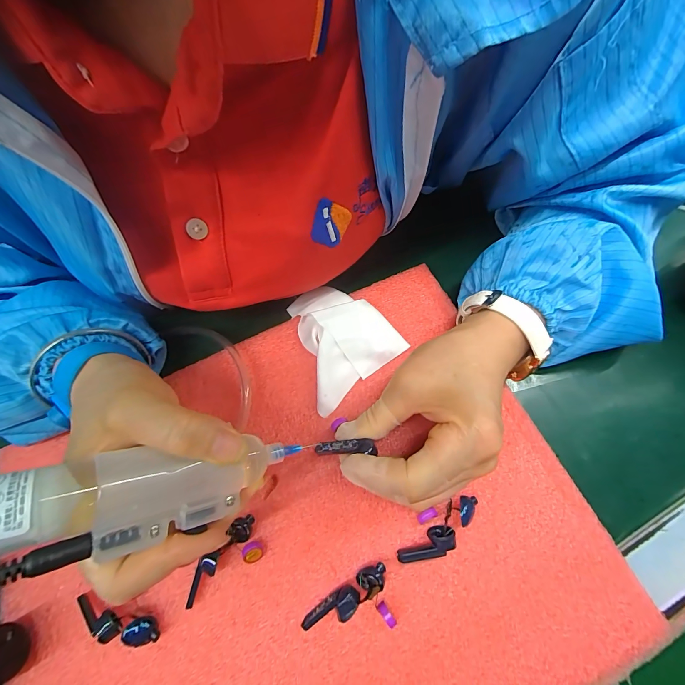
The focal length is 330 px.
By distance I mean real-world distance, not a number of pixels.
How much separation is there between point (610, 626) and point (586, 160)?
10.21 inches

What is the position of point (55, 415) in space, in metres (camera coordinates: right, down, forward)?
(-0.159, 0.041, 0.181)

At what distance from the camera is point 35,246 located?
0.707ft

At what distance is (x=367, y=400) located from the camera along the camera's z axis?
0.759 feet

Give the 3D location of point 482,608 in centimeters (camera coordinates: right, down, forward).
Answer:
(7.8, 14.9, 18.2)

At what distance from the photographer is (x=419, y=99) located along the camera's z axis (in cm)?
14.7

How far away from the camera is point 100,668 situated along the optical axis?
182 mm

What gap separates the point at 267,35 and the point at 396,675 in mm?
299

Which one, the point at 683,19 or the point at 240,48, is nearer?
the point at 240,48

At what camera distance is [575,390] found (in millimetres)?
236

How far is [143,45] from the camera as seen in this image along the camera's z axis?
139 mm

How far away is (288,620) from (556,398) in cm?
22.4

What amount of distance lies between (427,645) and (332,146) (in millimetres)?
265

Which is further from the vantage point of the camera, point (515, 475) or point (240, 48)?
point (515, 475)

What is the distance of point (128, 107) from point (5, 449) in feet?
0.822

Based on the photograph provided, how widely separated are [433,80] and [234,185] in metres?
0.112

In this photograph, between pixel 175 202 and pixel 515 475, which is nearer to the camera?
pixel 175 202

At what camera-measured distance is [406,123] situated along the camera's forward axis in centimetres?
15.8

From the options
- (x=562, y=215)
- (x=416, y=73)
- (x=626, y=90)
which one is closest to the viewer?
(x=416, y=73)

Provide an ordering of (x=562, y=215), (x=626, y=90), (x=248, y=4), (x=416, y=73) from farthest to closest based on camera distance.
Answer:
(x=562, y=215) > (x=626, y=90) > (x=416, y=73) > (x=248, y=4)

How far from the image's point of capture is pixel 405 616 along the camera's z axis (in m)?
0.184

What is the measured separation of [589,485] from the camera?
0.692 feet

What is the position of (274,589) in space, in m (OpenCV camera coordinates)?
(-0.040, 0.146, 0.193)
